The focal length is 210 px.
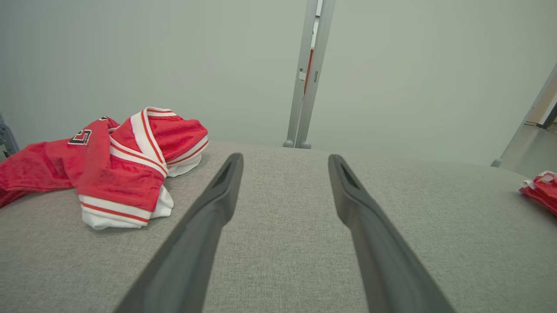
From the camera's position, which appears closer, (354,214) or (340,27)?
(354,214)

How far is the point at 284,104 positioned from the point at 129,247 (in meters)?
0.62

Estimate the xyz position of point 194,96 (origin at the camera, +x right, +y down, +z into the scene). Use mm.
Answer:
(-282, -178, 714)

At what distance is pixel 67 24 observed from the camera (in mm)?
580

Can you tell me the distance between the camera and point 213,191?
81 millimetres

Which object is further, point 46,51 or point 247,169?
point 46,51

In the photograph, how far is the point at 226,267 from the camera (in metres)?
0.21

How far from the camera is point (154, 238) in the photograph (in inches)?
9.08

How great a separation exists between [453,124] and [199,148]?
3.198ft

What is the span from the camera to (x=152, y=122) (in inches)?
12.62

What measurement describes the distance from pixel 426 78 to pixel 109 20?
103.8 cm

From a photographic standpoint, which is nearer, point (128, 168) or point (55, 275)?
point (55, 275)

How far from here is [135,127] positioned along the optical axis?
0.30 meters

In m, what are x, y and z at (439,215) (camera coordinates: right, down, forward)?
(0.246, 0.102, 0.314)

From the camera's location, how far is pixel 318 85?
28.87 inches

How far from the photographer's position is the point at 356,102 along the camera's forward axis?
769mm

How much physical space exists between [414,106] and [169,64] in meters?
0.88
